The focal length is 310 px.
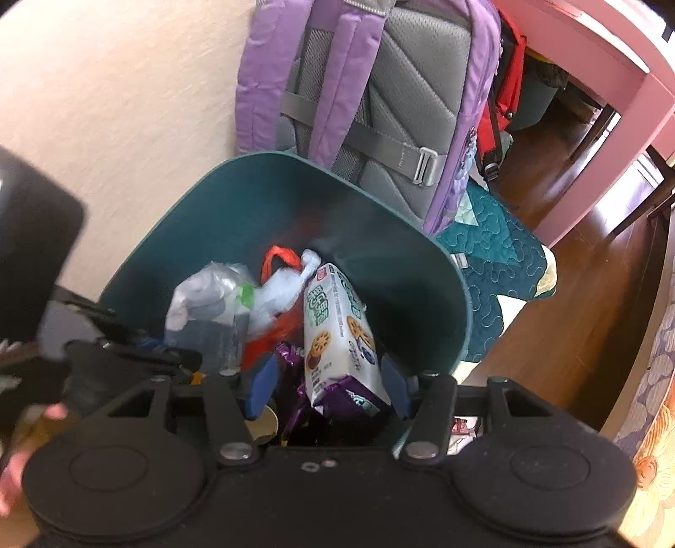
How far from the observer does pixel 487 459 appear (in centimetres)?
5.0

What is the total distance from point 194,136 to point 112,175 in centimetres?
14.1

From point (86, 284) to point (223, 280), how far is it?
1.395ft

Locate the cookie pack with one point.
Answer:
[341,332]

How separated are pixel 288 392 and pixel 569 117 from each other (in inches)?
68.67

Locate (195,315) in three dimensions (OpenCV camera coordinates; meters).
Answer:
(-0.093, 0.019, 0.202)

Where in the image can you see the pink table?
(611, 55)

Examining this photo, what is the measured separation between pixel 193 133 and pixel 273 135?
15.8 centimetres

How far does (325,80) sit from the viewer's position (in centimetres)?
27.5

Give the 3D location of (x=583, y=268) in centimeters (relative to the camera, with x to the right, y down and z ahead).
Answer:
(87.9, -6.5, 83.2)

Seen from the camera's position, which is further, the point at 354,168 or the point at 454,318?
the point at 354,168

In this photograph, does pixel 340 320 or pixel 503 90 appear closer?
pixel 340 320

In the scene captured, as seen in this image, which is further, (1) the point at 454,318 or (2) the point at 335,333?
(2) the point at 335,333

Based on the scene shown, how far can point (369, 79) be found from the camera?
259 millimetres

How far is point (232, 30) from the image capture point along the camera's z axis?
1.021 feet

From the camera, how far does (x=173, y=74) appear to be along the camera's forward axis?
0.310m

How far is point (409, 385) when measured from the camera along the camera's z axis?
3.83 inches

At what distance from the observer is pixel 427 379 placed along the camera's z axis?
0.095 m

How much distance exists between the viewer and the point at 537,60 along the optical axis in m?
0.481
